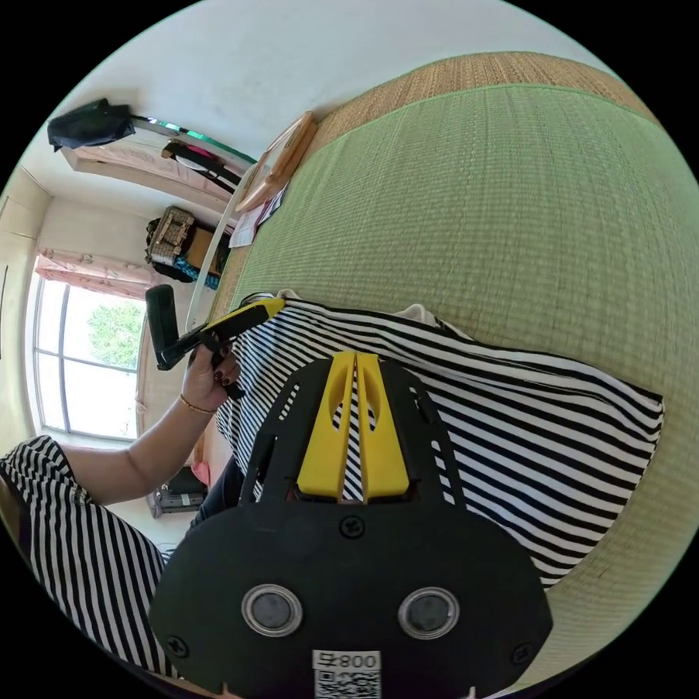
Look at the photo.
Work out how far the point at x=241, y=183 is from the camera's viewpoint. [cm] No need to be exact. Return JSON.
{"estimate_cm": 82}
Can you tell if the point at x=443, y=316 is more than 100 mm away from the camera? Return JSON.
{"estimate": true}
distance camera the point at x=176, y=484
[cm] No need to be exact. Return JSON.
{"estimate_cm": 251}
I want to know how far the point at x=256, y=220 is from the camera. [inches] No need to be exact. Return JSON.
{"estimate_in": 27}
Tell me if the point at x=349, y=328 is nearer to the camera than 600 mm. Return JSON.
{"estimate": true}
